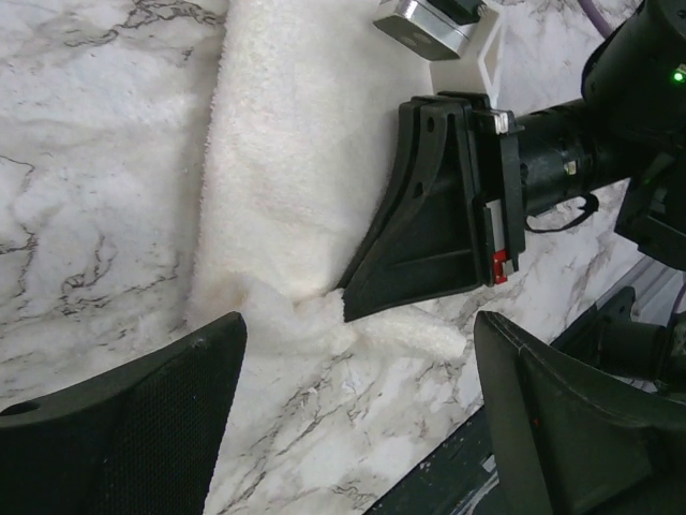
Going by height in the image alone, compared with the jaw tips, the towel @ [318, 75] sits higher.
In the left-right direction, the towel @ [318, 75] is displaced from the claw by 24 millimeters left.
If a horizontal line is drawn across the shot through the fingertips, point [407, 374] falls below it.
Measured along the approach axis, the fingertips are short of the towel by 150 millimeters.
